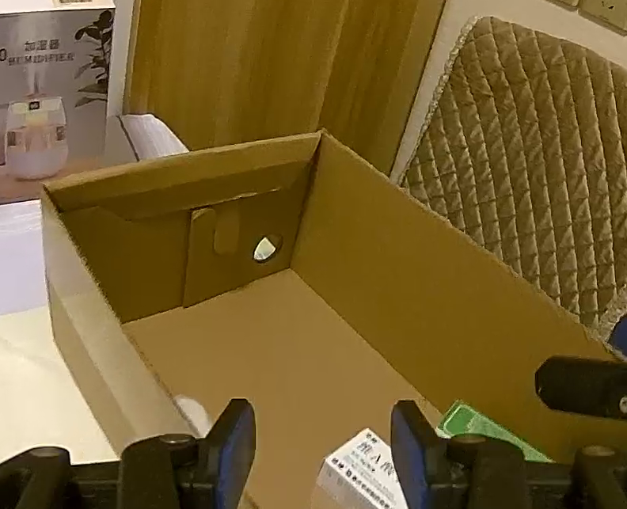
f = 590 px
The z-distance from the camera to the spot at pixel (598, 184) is 27 in.
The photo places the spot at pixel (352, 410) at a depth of 16 in.
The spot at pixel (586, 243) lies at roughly 27 in from the camera.
